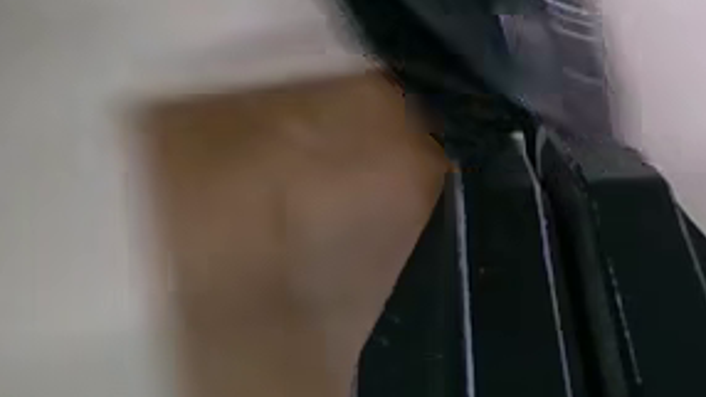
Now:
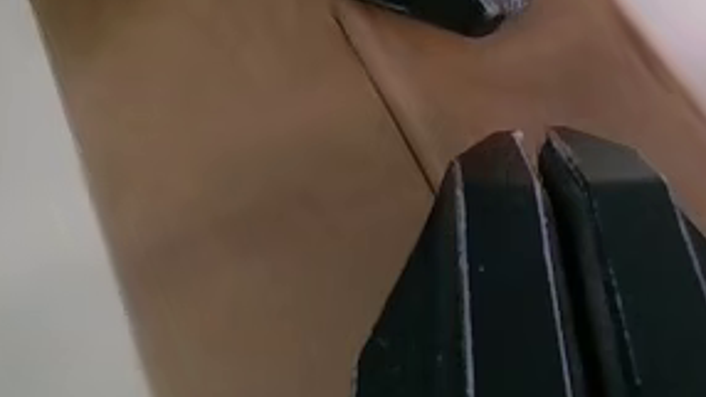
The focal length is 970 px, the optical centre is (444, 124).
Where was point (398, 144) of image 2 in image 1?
hidden
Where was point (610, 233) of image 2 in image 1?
on the gripper
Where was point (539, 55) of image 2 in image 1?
hidden
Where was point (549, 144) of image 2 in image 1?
on the gripper
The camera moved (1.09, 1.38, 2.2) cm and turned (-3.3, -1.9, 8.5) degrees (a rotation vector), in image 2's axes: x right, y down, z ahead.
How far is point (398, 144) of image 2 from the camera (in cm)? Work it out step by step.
In image 1: hidden, so can't triangulate
Depth ≈ 11.4 cm
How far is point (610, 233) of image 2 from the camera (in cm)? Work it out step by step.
In image 1: it moves with the camera, so can't triangulate
Depth ≈ 7.5 cm
